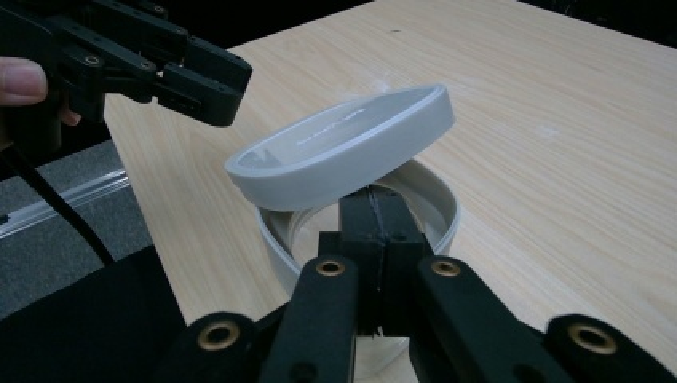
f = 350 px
Relative to the camera, pixel column 149, row 300 sits at a depth of 31 centimeters.
Comparing how far pixel column 88, row 209 and pixel column 438, row 281 are from the camera, the nearer is pixel column 438, row 281.
The depth of pixel column 232, row 117 is 20 centimeters.
A straight line from pixel column 446, row 77 to pixel column 256, row 294 would be 31 centimeters long.
